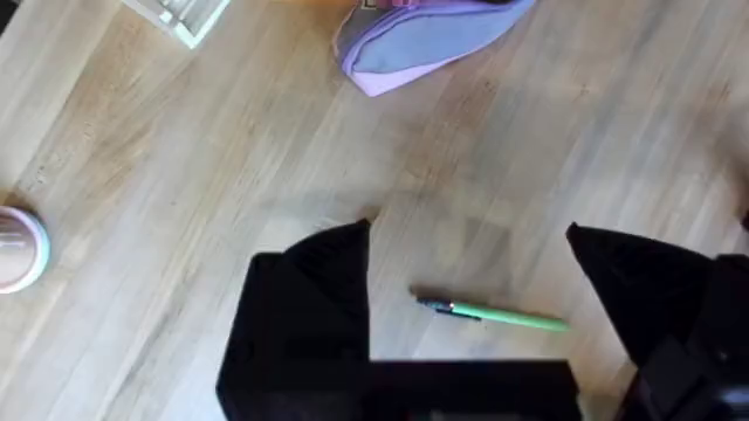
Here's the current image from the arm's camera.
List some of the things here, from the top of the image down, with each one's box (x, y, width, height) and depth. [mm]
1. purple gray pencil case: [334, 0, 200, 96], 364 mm
2. green pen: [417, 297, 153, 35], 400 mm

